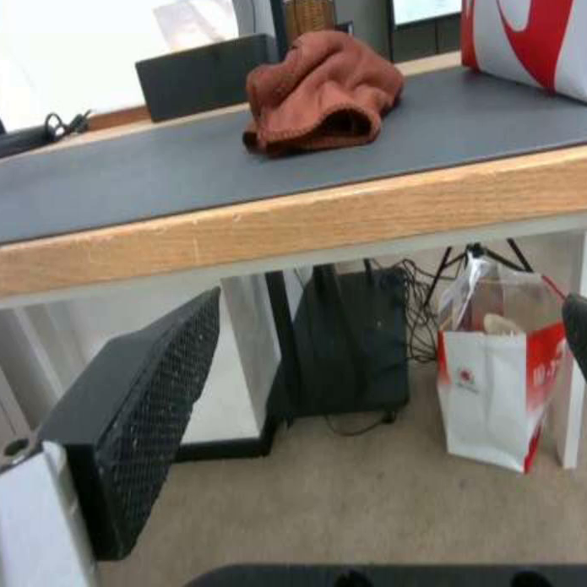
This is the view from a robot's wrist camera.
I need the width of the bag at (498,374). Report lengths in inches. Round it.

11

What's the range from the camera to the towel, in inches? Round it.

11

